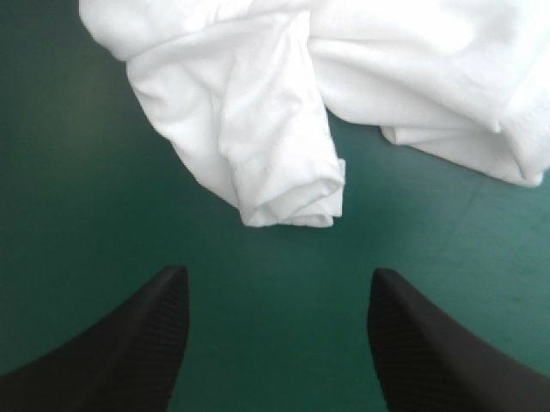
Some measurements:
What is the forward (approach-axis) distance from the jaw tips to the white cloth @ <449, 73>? 5.3 cm
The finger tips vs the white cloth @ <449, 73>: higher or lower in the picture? lower
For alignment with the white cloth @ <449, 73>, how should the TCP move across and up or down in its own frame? 6.1 cm right / 5.7 cm up
